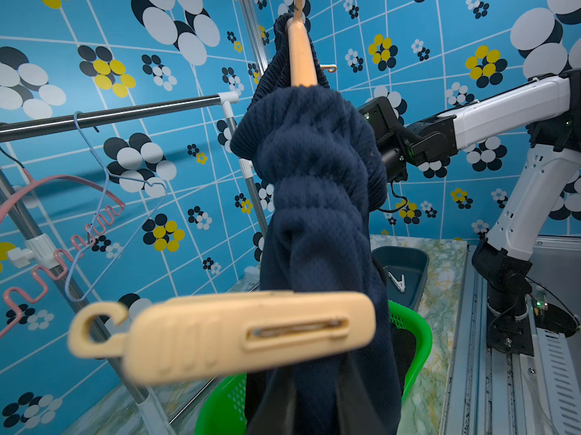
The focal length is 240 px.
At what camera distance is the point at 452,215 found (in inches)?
30.89

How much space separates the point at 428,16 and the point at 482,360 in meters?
0.776

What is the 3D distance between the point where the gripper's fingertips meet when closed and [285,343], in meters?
0.042

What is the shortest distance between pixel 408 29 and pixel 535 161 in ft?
1.621

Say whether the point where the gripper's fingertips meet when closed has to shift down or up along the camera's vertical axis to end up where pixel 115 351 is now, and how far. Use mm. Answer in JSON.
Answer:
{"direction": "up", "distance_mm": 17}

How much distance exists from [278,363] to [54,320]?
768mm

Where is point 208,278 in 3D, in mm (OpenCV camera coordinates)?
(-274, 192, 868)

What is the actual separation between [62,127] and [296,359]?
1.790ft

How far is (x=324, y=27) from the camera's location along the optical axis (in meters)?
0.782

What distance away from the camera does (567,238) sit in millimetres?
598

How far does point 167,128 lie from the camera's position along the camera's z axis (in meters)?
0.754

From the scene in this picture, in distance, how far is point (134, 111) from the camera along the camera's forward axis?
1.583 feet

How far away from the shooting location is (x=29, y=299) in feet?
1.854

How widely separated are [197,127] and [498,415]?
0.962 meters

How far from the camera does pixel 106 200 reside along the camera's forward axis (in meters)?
0.655

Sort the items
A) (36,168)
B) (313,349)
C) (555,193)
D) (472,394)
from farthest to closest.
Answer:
(36,168) → (472,394) → (555,193) → (313,349)

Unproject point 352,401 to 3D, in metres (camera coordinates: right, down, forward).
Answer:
(0.016, 0.044, 0.064)

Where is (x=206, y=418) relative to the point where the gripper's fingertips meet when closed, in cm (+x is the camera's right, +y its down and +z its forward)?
(-14.2, 25.8, 32.5)

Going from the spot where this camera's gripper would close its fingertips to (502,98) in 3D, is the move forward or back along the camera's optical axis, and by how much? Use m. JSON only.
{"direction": "forward", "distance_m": 0.235}

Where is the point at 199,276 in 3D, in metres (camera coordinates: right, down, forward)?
(-0.295, 0.180, 0.846)

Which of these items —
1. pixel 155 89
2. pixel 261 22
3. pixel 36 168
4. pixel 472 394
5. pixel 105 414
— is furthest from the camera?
pixel 261 22

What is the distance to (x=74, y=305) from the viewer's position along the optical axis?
0.449 m

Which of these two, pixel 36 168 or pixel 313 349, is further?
pixel 36 168

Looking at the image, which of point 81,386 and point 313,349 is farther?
point 81,386

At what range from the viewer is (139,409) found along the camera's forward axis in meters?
0.534

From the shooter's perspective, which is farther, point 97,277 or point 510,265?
point 97,277

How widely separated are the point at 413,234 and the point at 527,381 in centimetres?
55.4
